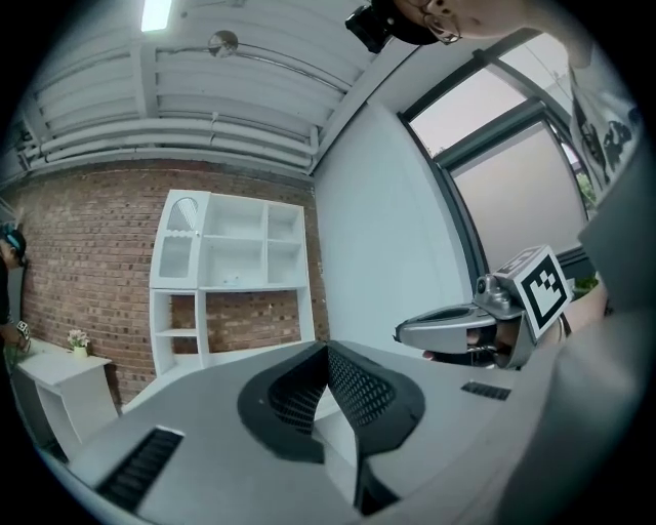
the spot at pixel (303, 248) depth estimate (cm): 114.0
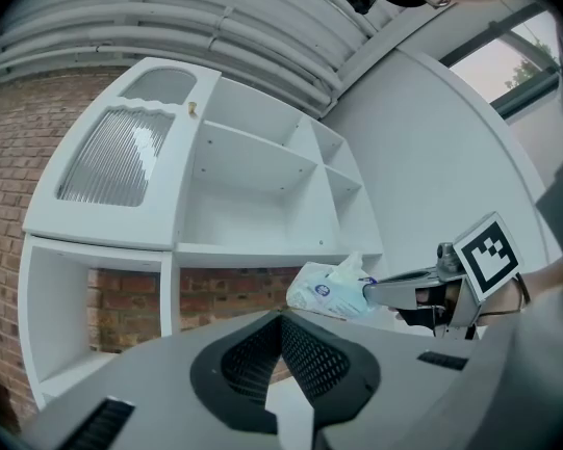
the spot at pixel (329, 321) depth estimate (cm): 8.8
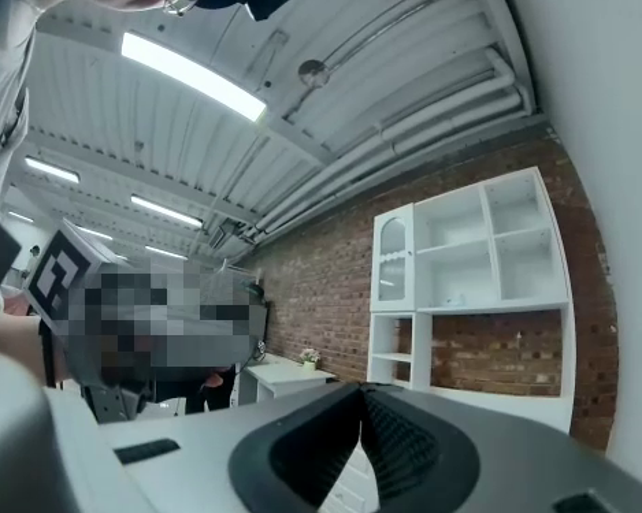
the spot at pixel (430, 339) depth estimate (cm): 101.1
